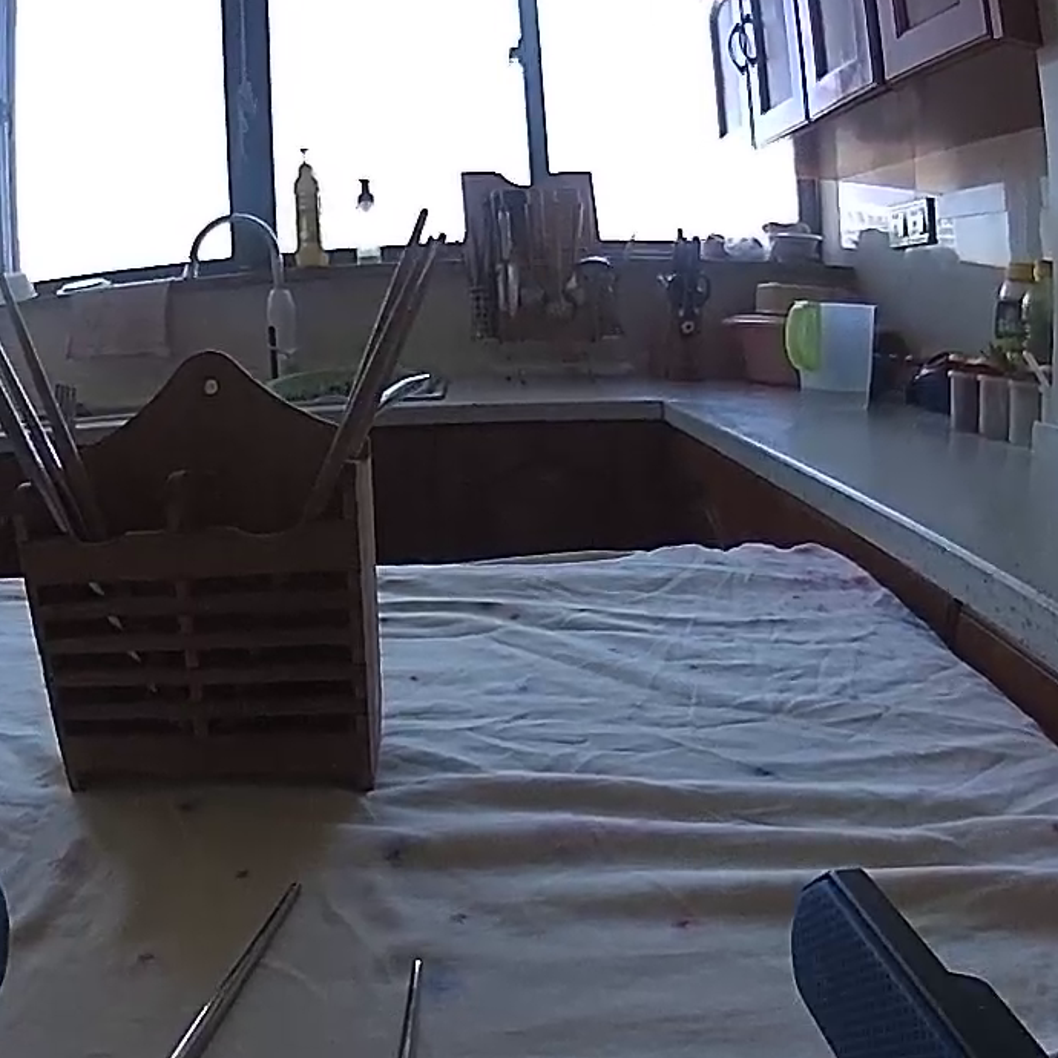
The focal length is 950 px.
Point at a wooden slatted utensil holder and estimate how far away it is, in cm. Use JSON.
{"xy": [207, 641], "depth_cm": 38.1}
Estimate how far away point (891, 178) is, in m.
1.533
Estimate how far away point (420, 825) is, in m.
0.361
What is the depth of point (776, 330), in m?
1.587
